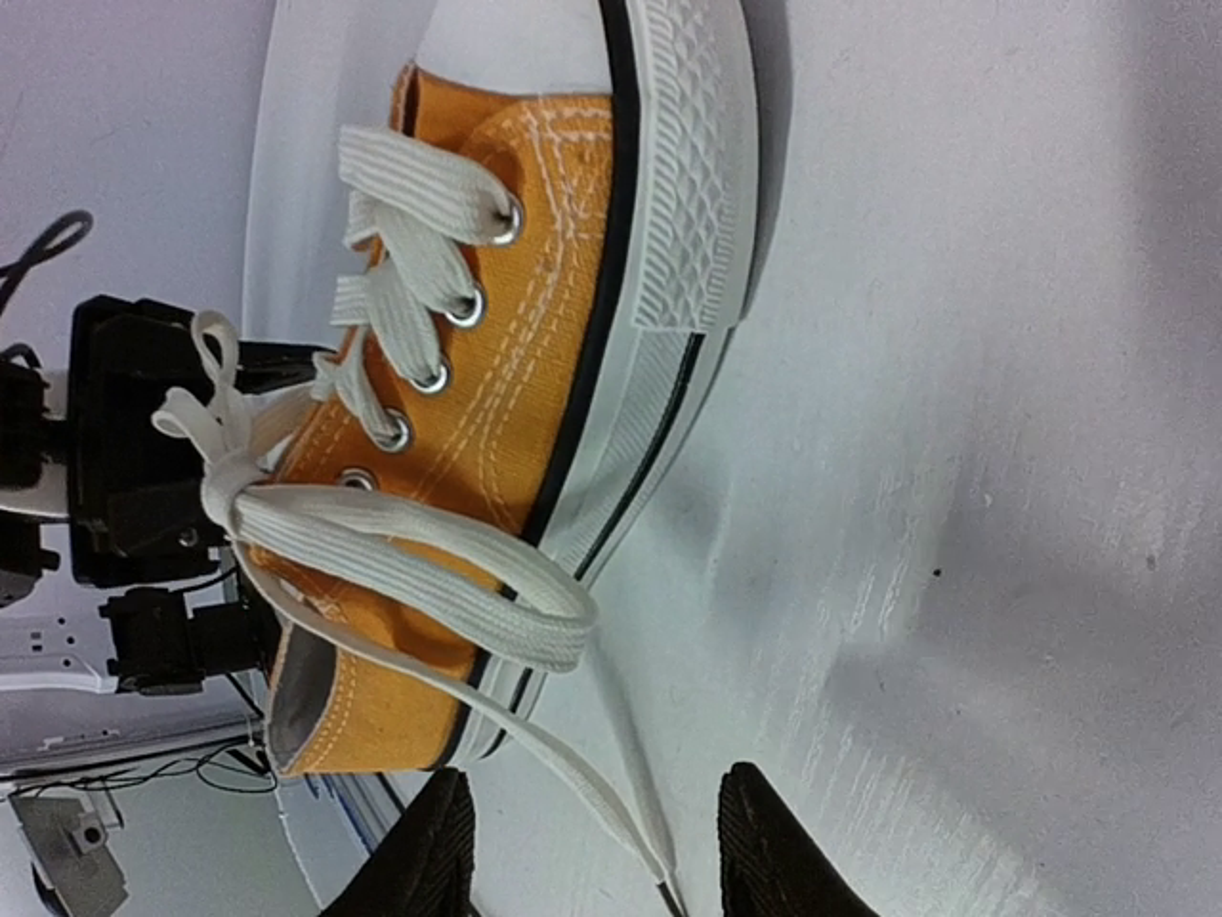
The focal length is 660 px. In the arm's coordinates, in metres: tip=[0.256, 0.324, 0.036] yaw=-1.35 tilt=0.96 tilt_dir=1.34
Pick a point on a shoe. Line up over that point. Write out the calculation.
Shoe: pixel (548, 211)
Spot straight below the gripper: (767, 713)
Gap right in the picture ≈ -0.016 m
Gap up in the picture ≈ 0.090 m
Picture right, in the arm's axes = (cos(yaw), sin(yaw)) = (cos(-1.35), sin(-1.35)) = (0.219, -0.976)
Picture up, in the arm's axes = (-sin(yaw), cos(yaw)) = (0.976, 0.219)
Move = gap right * picture right + gap up * picture up = -0.016 * (0.219, -0.976) + 0.090 * (0.976, 0.219) = (0.084, 0.035) m
New position = tip + move = (0.256, 0.324) + (0.084, 0.035) = (0.340, 0.359) m
Length of the move = sqrt(0.084^2 + 0.035^2) = 0.091 m
Already lined up (within 0.02 m)? 0.091 >= 0.02, so no
